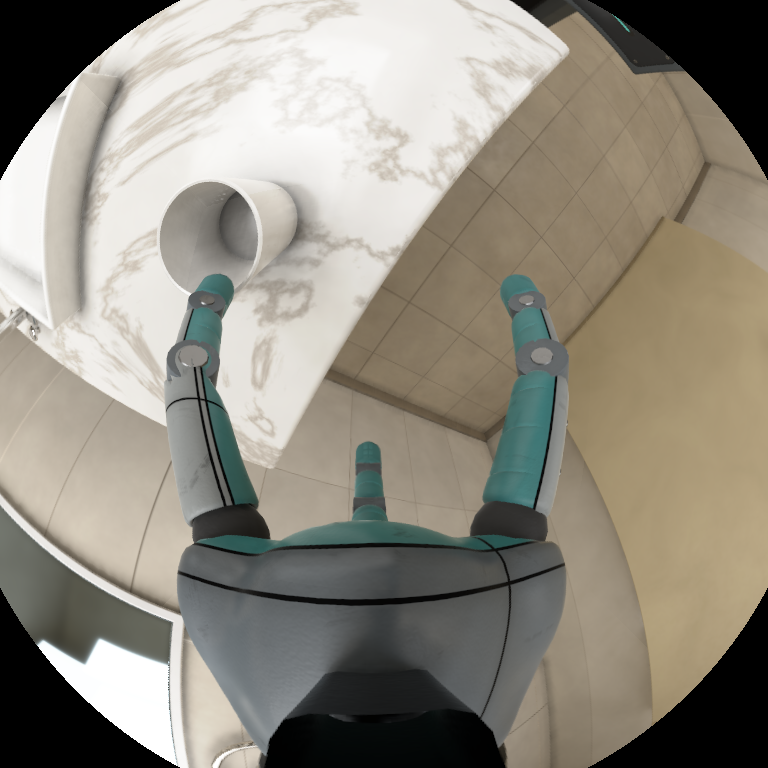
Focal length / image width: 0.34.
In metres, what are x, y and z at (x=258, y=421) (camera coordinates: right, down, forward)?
(-0.159, 0.048, 0.305)

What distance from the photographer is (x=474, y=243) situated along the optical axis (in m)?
0.900

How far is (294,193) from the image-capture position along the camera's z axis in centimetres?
14.9

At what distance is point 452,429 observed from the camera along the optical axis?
1534 mm

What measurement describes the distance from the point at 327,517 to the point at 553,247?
1406 mm

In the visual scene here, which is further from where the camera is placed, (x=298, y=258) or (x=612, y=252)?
(x=612, y=252)

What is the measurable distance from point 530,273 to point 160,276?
4.101 ft

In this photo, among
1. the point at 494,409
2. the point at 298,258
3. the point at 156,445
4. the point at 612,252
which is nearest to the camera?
the point at 298,258

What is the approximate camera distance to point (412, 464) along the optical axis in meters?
1.148

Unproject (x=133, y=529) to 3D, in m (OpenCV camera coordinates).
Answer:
(-0.644, 0.374, 0.374)

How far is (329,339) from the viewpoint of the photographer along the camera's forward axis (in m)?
0.236

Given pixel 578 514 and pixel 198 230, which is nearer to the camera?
pixel 198 230

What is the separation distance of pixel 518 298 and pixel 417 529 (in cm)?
9.6

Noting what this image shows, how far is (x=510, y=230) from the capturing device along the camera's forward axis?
0.855m

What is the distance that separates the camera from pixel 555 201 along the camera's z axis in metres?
0.745

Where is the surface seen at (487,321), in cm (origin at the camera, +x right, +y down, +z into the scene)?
(48.5, -29.3, 114.0)

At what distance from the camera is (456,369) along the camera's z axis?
1.321 metres

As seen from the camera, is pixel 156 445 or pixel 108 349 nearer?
pixel 108 349

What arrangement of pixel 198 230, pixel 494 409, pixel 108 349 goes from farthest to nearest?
pixel 494 409 > pixel 108 349 > pixel 198 230

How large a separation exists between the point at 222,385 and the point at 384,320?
92.1 cm

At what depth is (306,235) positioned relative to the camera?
172mm

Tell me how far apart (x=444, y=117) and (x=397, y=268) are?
0.896 meters

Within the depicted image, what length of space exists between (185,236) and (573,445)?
1.536 meters
